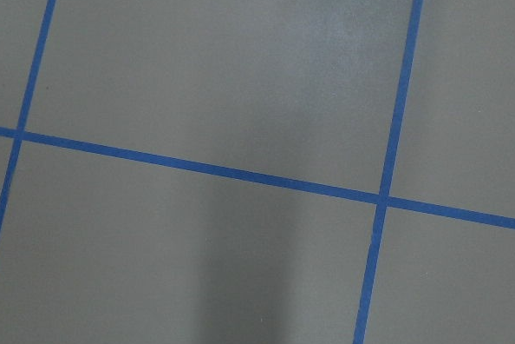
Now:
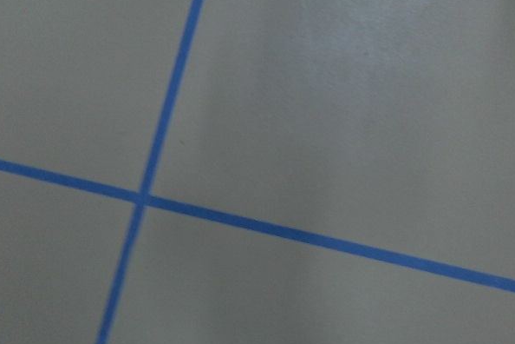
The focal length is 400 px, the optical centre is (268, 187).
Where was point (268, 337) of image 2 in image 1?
[118, 236]
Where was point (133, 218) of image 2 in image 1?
[13, 150]
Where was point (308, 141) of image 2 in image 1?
[143, 79]
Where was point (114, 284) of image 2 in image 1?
[0, 204]
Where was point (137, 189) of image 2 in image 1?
[15, 127]
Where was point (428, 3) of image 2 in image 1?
out of view
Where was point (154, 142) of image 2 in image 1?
[27, 90]
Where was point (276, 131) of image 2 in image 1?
[119, 74]
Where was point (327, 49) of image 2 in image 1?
[155, 8]
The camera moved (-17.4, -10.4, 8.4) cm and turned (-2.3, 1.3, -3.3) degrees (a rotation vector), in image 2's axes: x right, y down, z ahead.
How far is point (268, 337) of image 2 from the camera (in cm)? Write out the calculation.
In image 1: (118, 236)
Lens distortion: small
Corrected for the turn = (118, 236) rotated by (2.3, -1.3, 3.3) degrees = (106, 211)
Disparity in x = 106 - 268 = -162 px
Pixels from centre = 106 - 268 = -162 px
Depth = (focal length * move right - pixels from centre * move ahead) / disparity = (400 * (-17.4) - (-162) * 8.4) / (-162) = (-6960 - (-1360.8)) / (-162) = -5599.2 / (-162) = 34.6 cm
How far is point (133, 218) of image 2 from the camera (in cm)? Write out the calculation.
In image 1: (13, 150)
Lens distortion: small
Corrected for the turn = (13, 150) rotated by (2.3, -1.3, 3.3) degrees = (2, 118)
Disparity in x = 2 - 133 = -131 px
Pixels from centre = 2 - 268 = -266 px
Depth = (focal length * move right - pixels from centre * move ahead) / disparity = (400 * (-17.4) - (-266) * 8.4) / (-131) = (-6960 - (-2234.4)) / (-131) = -4725.6 / (-131) = 36.1 cm
